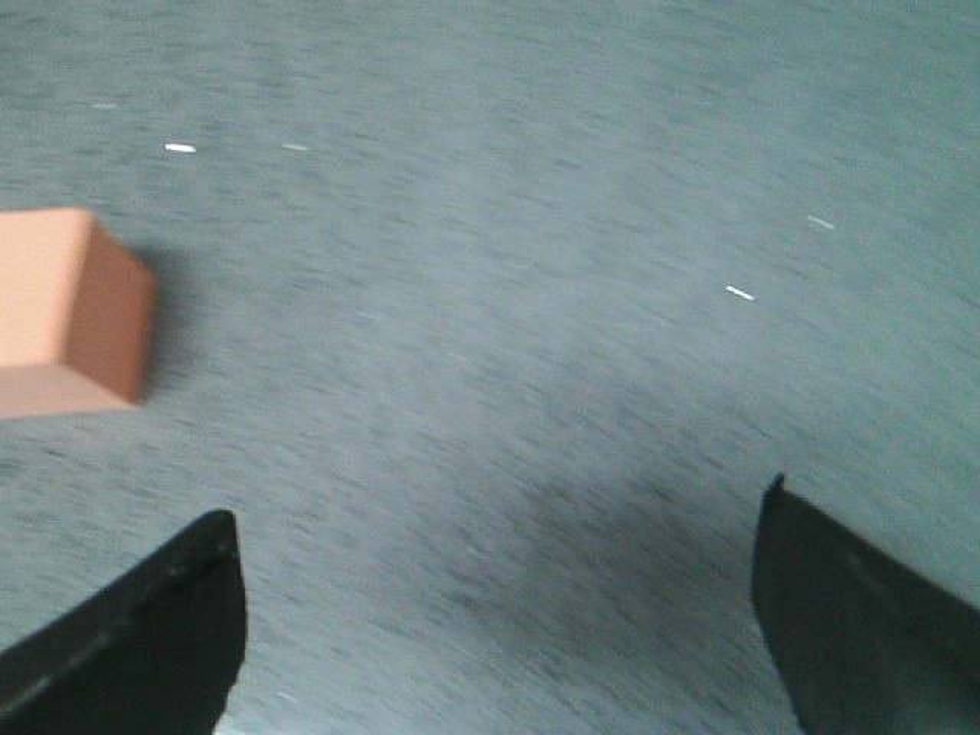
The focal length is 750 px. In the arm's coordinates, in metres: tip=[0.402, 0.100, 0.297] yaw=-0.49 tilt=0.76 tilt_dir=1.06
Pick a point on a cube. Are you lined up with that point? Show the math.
Cube: pixel (77, 294)
Where the gripper would land, going straight down: (493, 625)
Error right in the picture ≈ -0.145 m
Error up in the picture ≈ 0.108 m
Picture right, in the arm's axes = (cos(yaw), sin(yaw)) = (cos(-0.49), sin(-0.49)) = (0.882, -0.471)
Picture up, in the arm's axes = (-sin(yaw), cos(yaw)) = (0.471, 0.882)
Move = error right × picture right + error up × picture up = -0.145 × (0.882, -0.471) + 0.108 × (0.471, 0.882) = (-0.077, 0.164) m
Goal = tip + move = (0.402, 0.100) + (-0.077, 0.164) = (0.325, 0.264) m
Distance to move = √((-0.077)² + 0.164²) = 0.181 m
Lined up (within 0.02 m)? 0.181 ≥ 0.02, so no
